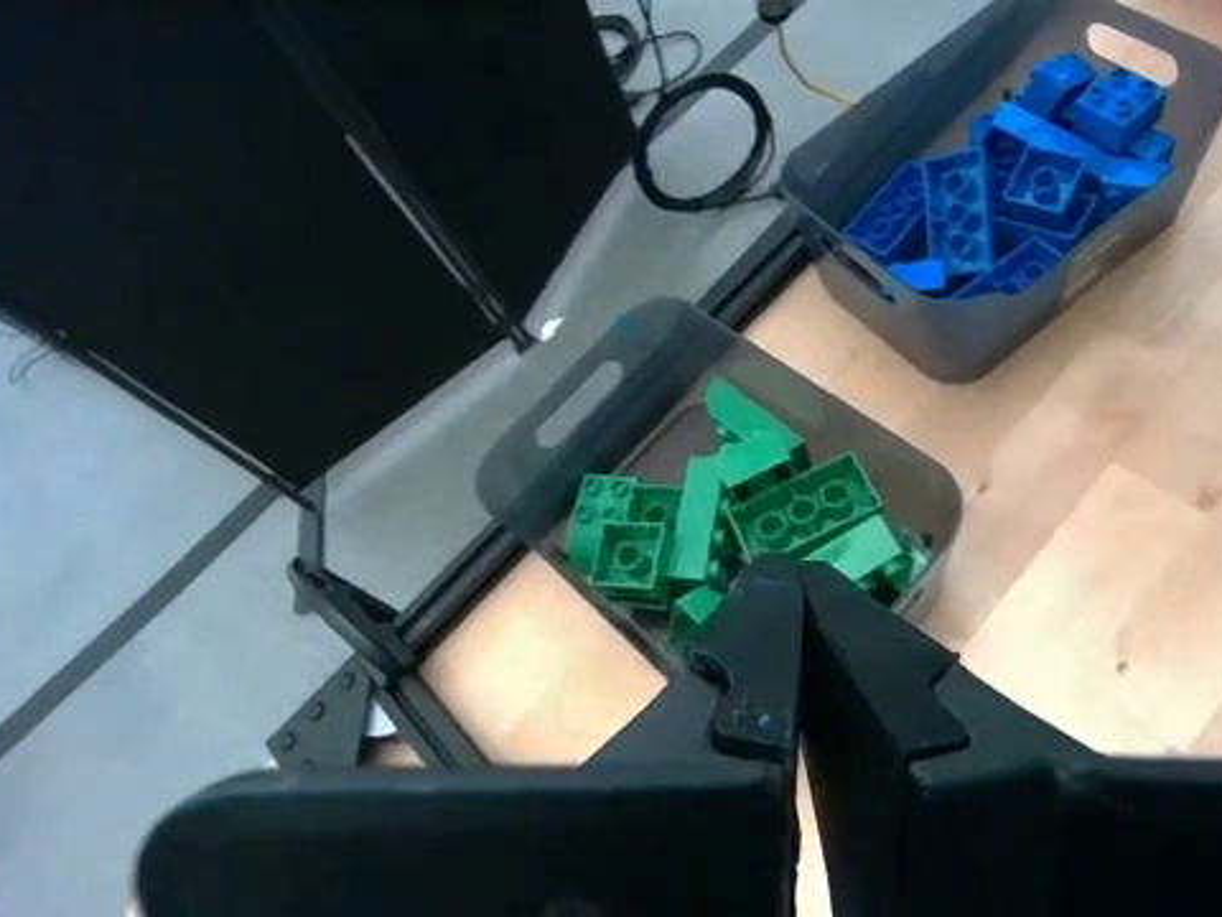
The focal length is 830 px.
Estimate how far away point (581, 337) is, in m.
1.64
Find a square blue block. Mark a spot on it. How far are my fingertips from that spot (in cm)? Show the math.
Where the fingertips would meet: pixel (791, 611), depth ≈ 11.0 cm
Square blue block: pixel (1060, 75), depth ≈ 44.8 cm
Forward = object depth - fingertip depth = 44.8 - 11.0 = 33.8 cm
Right of the fingertips ≈ 17.9 cm
Down from the fingertips ≈ -23.3 cm
Straight-line distance = √(forward² + right² + down²) = √(33.8² + 17.9² + (-23.3)²) = 44.8 cm
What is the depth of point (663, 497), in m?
0.42
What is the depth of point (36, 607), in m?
1.73
